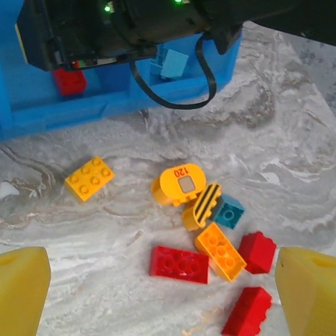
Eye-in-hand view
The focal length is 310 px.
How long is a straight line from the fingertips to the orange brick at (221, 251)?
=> Looks like 29.7 centimetres.
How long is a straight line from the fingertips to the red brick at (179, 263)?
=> Looks like 26.4 centimetres.
